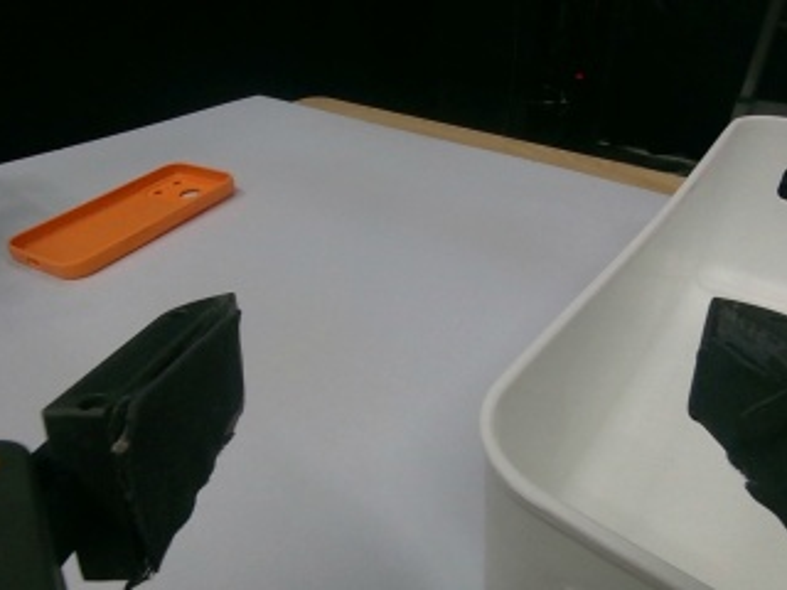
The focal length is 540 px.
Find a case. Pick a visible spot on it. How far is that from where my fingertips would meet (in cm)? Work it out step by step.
Where the fingertips would meet: at (454, 334), depth ≈ 11.2 cm
Case: at (124, 220), depth ≈ 40.2 cm
Ahead = object depth - fingertip depth = 40.2 - 11.2 = 29.0 cm
Right of the fingertips ≈ -22.6 cm
Down from the fingertips ≈ -6.5 cm
Distance = √(ahead² + right² + down²) = √(29.0² + (-22.6)² + (-6.5)²) = 37.3 cm
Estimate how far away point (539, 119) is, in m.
1.763
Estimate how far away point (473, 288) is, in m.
0.320
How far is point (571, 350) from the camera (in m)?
0.148
